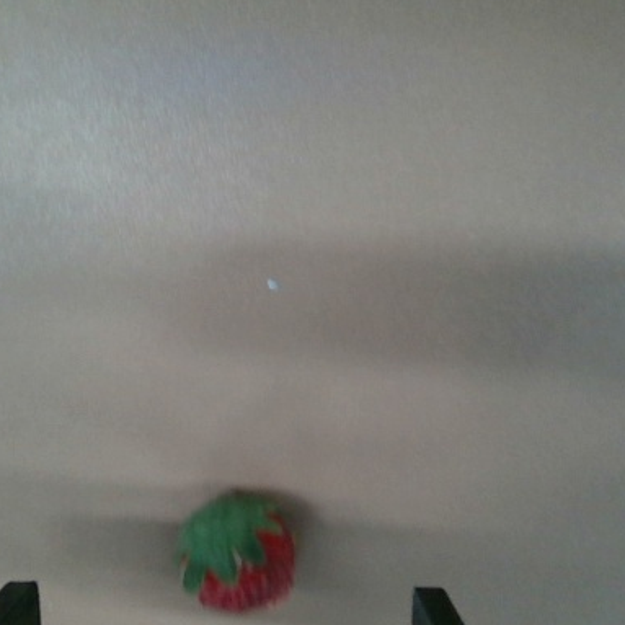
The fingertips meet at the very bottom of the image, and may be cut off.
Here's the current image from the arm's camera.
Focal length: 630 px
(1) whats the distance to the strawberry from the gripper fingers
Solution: about 1.6 cm
